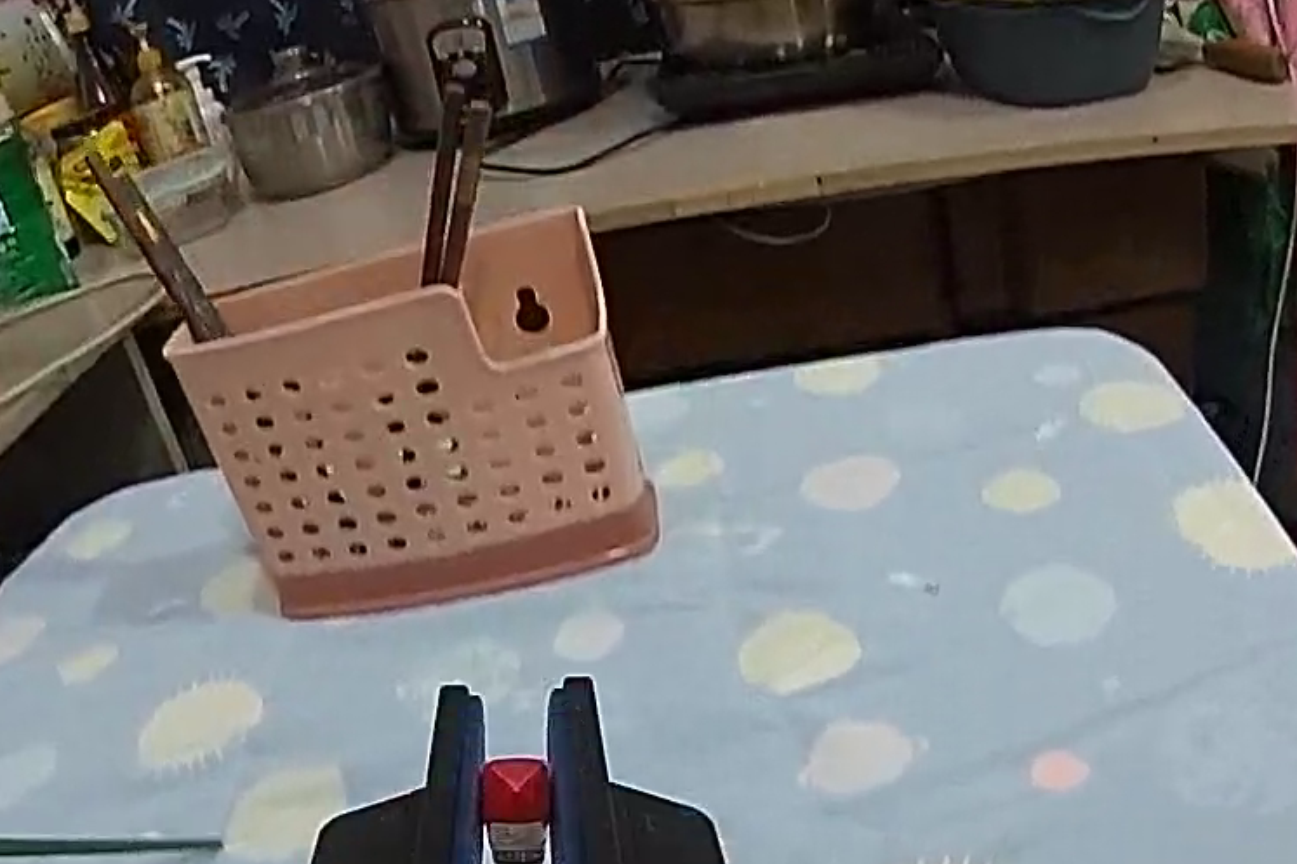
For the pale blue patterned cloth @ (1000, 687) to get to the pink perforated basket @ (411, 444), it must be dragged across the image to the left.
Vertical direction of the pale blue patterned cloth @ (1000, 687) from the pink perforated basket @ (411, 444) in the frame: down
